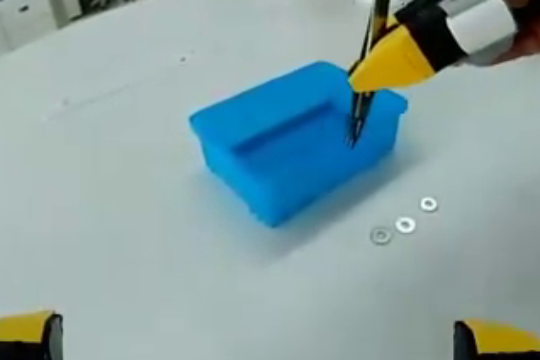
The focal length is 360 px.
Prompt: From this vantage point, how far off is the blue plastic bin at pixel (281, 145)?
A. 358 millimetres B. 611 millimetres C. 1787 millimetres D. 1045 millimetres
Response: A. 358 millimetres

